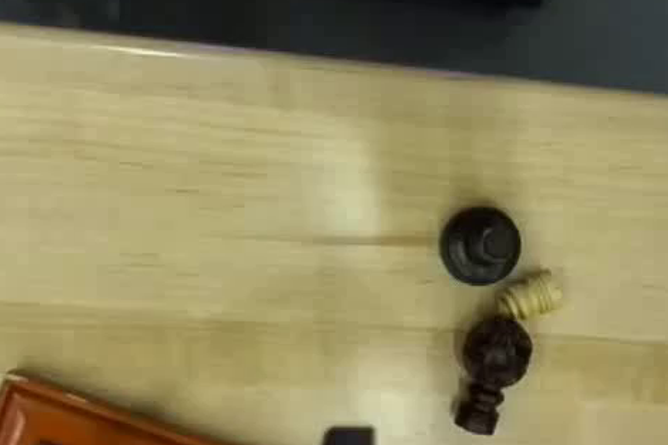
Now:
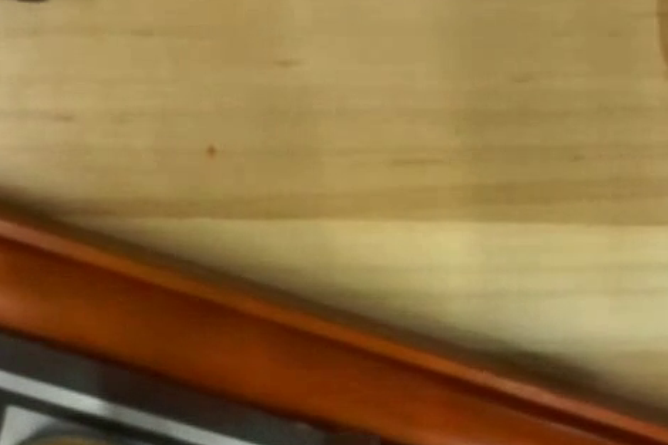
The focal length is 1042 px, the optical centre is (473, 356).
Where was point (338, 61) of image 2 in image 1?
out of view
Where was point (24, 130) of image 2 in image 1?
out of view
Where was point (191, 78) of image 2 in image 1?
out of view
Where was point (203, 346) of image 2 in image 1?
out of view
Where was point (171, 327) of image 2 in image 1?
out of view
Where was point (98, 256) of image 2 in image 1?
out of view
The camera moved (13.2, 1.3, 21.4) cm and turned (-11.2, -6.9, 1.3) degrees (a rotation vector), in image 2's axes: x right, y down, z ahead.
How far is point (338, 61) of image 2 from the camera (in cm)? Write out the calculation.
Same point in image 1: out of view, so can't triangulate
Estimated depth: about 19.9 cm
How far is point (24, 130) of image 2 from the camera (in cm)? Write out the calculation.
Same point in image 1: out of view, so can't triangulate
Estimated depth: about 19.9 cm
